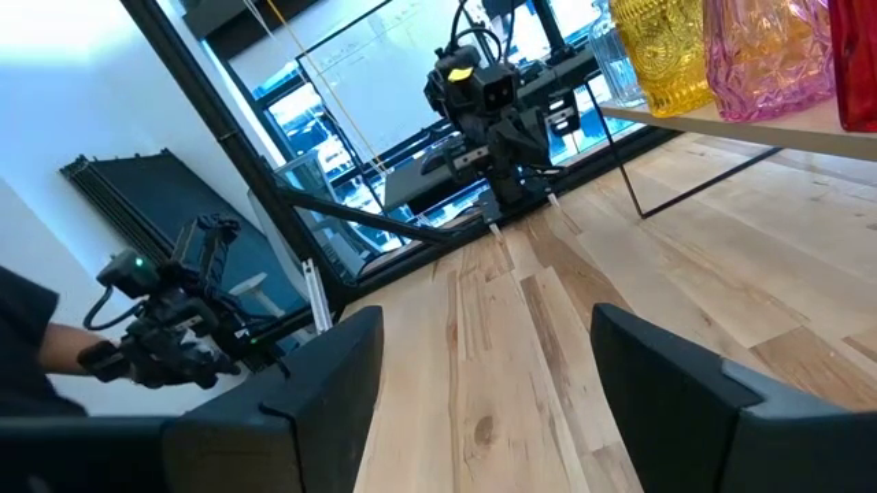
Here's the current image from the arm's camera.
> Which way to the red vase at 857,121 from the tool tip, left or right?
right
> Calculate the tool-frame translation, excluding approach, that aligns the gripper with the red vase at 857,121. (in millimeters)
155 millimeters to the right, 41 millimeters up
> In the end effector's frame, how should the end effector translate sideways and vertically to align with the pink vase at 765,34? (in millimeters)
150 millimeters to the right, 78 millimeters up
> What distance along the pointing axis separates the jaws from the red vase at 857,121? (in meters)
about 0.090 meters
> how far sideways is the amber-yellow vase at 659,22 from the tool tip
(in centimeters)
13.8 centimeters to the right
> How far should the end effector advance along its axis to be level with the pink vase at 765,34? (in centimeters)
about 15.1 centimeters
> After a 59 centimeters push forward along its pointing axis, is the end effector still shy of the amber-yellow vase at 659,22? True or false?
false
